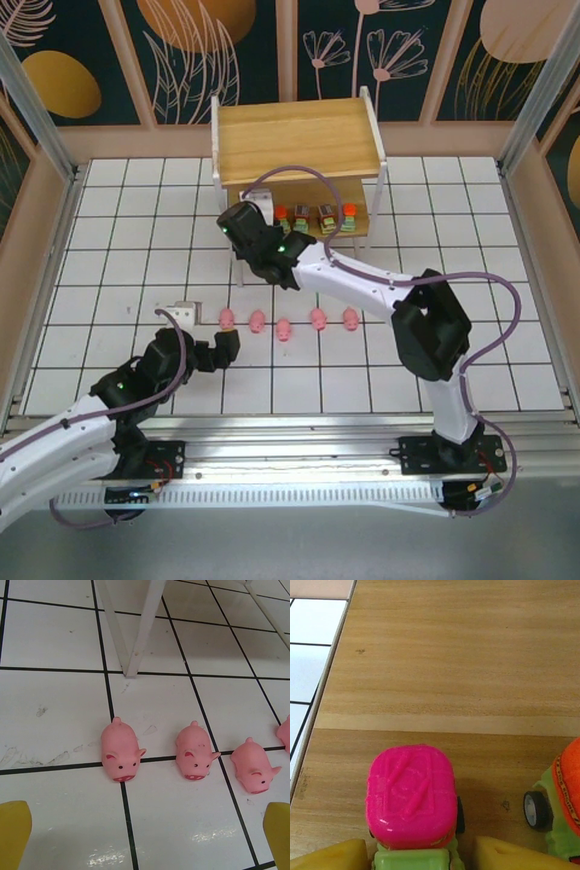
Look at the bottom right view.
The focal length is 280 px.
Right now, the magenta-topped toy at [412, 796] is 3 centimetres from the gripper tips.
